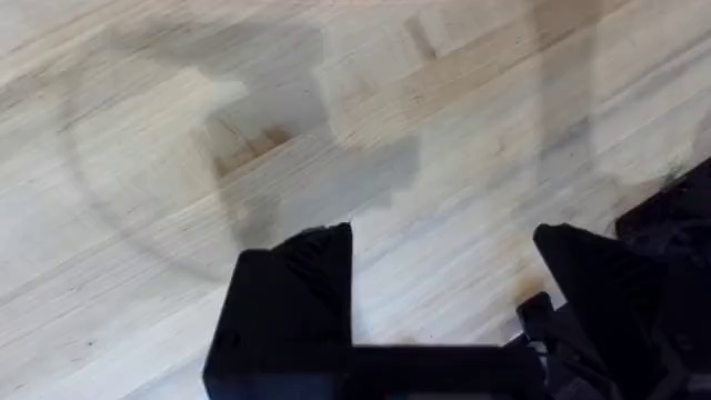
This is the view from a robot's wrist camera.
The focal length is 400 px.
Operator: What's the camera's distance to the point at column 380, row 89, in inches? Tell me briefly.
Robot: 15.3 inches from the camera.
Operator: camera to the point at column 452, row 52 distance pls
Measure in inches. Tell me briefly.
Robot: 15.8 inches from the camera.
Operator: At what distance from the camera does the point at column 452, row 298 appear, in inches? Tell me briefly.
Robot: The camera is 18.7 inches from the point at column 452, row 298.
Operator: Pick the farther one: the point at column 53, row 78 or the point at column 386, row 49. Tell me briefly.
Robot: The point at column 386, row 49 is deeper.
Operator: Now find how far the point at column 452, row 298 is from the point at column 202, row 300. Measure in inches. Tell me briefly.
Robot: About 10.9 inches apart.
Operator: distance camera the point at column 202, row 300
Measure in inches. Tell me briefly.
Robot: It's about 15.3 inches away.
